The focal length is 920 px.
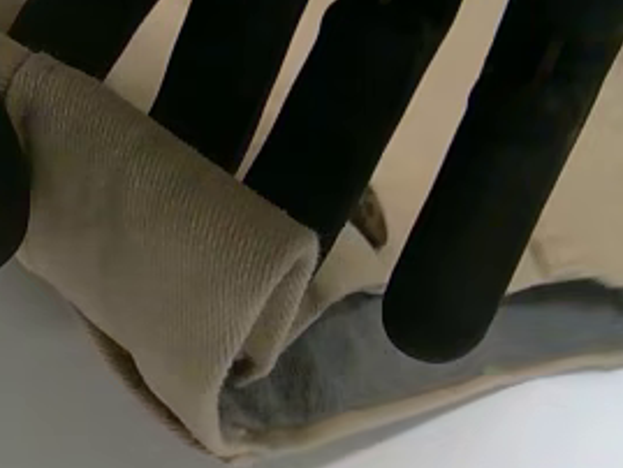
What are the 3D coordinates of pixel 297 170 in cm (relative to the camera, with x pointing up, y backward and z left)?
(0.9, -14.0, 0.2)

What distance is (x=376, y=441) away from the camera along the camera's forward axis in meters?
0.230

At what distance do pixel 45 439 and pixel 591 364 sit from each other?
20.0cm

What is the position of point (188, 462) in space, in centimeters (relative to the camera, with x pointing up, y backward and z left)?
(-4.8, -18.9, 2.6)

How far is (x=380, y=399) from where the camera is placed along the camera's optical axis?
234mm

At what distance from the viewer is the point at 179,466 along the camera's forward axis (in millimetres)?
187

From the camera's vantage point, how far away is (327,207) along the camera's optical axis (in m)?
0.142

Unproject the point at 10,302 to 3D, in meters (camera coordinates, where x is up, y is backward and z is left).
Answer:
(-0.013, -0.177, 0.060)

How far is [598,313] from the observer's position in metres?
0.328

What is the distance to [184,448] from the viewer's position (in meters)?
0.190

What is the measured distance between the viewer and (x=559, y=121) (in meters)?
0.128

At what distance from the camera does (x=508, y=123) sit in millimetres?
128

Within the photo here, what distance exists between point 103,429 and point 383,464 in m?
0.078

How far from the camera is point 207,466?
0.628 feet
